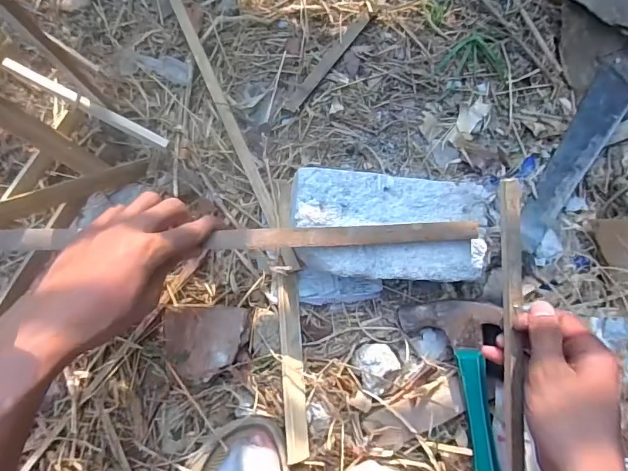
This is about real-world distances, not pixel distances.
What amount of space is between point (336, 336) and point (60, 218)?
30.3cm

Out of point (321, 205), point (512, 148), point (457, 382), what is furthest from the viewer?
point (512, 148)

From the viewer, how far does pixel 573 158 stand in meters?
0.489

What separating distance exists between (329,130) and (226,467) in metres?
0.361

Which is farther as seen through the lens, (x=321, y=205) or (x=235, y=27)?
(x=235, y=27)

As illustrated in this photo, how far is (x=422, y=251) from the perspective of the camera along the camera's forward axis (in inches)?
16.44

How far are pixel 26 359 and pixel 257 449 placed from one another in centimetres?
24.5

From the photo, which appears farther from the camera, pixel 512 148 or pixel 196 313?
pixel 512 148

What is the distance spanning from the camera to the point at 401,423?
44.4 cm

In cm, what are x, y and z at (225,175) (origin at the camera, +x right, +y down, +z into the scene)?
(-9.8, -6.7, 47.1)

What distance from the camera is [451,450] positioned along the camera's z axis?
435 mm

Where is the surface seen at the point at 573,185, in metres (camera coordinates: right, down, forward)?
(0.288, -0.057, 0.483)

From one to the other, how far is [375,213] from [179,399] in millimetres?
272

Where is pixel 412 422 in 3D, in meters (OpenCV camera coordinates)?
(0.099, 0.186, 0.452)

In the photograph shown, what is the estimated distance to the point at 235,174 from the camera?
0.473m

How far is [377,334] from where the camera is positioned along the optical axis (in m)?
0.473

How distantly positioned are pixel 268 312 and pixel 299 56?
0.289 m

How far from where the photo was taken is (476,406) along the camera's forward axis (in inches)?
17.31

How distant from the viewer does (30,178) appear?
0.364 m

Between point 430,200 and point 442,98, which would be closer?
point 430,200

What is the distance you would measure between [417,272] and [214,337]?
0.205 metres

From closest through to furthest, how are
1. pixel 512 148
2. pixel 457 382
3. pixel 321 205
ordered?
pixel 321 205
pixel 457 382
pixel 512 148

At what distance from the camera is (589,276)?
471 millimetres
